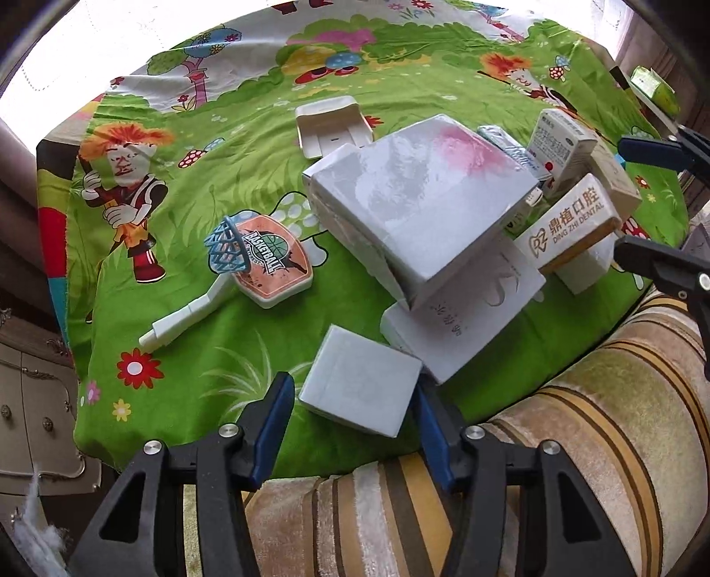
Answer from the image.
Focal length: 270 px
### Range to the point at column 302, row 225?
18.6 cm

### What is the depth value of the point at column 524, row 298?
11.7 cm

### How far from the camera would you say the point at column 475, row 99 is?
23.8 cm

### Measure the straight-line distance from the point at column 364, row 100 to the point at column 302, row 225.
19.6 cm

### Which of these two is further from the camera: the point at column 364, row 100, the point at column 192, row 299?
The point at column 364, row 100

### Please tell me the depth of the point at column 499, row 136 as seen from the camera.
16.5 cm

